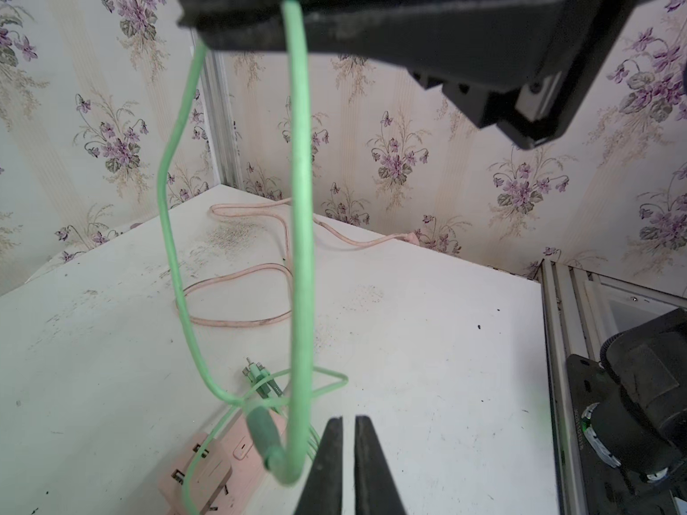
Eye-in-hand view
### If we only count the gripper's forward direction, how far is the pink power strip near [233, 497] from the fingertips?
Counting only the direction the gripper points, the pink power strip near [233, 497] is ahead of the jaw tips by 0.071m.

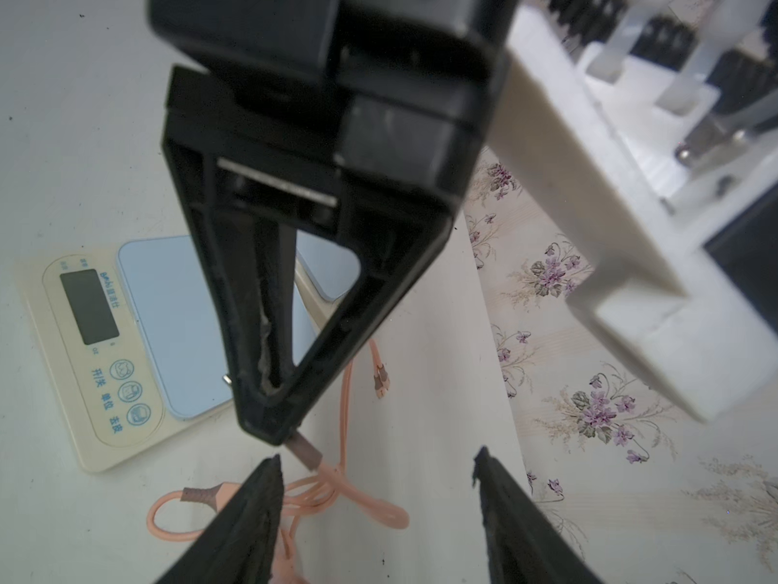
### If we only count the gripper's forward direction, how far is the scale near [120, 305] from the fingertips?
Counting only the direction the gripper points, the scale near [120, 305] is ahead of the jaw tips by 0.132m.

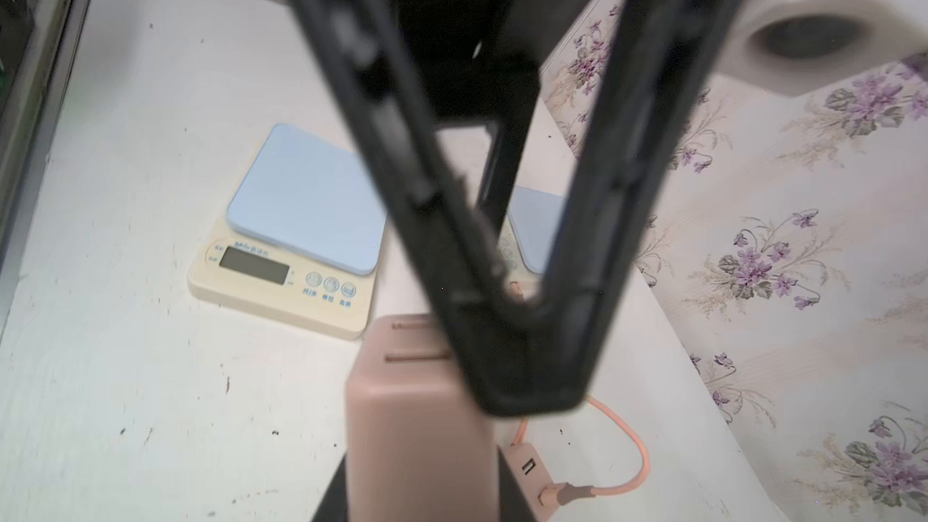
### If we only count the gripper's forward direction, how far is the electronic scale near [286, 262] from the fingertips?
Counting only the direction the gripper points, the electronic scale near [286, 262] is ahead of the jaw tips by 0.197m.

